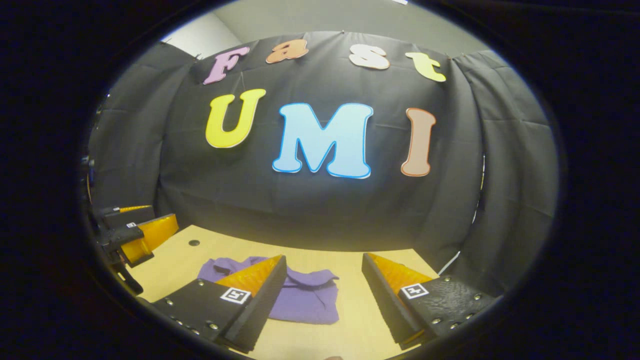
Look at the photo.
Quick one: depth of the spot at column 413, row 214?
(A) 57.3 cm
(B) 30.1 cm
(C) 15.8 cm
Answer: (A) 57.3 cm
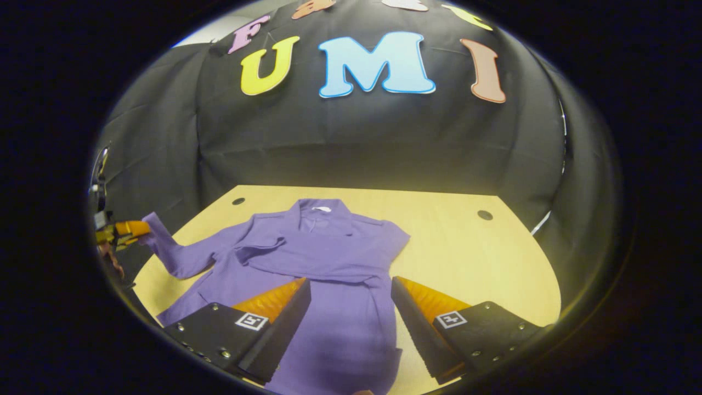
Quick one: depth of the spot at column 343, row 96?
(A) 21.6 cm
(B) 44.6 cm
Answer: (B) 44.6 cm
